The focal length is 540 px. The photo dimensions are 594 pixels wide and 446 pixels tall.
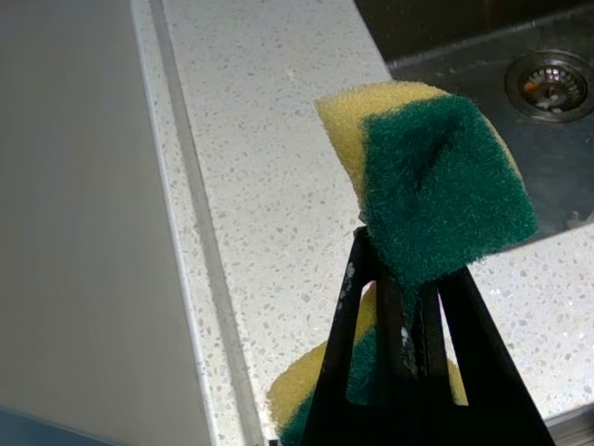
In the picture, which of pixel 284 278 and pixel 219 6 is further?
pixel 219 6

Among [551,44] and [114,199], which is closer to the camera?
[114,199]

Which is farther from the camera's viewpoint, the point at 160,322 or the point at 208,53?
the point at 208,53

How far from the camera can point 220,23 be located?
473 mm

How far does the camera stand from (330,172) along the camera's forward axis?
0.373m

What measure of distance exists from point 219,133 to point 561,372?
280 mm

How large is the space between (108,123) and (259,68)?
182mm

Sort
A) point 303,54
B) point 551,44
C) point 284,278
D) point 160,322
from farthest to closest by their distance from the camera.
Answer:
1. point 551,44
2. point 303,54
3. point 284,278
4. point 160,322

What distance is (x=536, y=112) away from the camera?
64.0 centimetres

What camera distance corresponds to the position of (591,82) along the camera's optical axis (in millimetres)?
648

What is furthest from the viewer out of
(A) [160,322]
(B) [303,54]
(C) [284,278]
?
(B) [303,54]

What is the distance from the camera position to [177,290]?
287 millimetres

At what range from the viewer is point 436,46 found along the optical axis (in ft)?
2.298

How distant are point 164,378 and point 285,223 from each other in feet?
0.503

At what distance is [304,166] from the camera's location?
0.379 meters

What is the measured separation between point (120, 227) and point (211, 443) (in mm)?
107

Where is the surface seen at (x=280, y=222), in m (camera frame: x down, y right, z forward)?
(0.000, -0.010, 0.360)

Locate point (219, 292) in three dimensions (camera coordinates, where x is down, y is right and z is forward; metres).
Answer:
(0.041, -0.044, 0.317)

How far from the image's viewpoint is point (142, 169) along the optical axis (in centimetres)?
30.7

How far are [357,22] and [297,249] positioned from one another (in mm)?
210

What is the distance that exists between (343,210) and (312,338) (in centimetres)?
8.9

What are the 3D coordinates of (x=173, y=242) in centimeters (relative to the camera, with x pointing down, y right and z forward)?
(1.2, -6.9, 31.2)

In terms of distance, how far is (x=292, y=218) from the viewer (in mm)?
360
